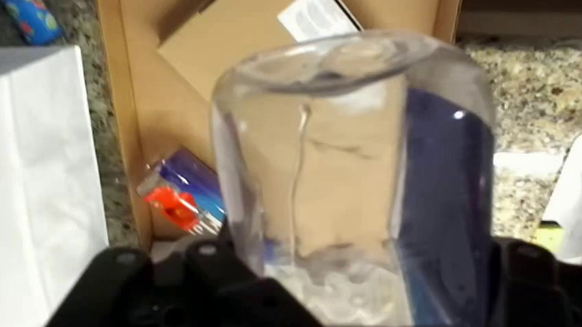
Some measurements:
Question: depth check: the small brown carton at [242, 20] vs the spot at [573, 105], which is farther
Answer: spot at [573, 105]

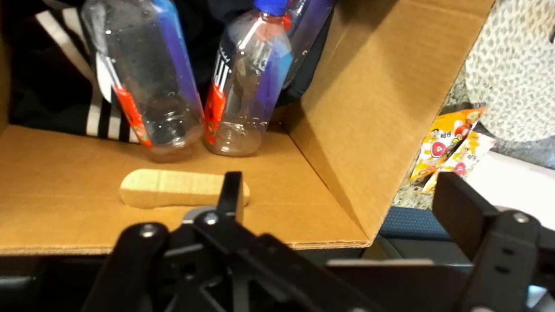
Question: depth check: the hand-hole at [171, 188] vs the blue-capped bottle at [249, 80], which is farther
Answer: blue-capped bottle

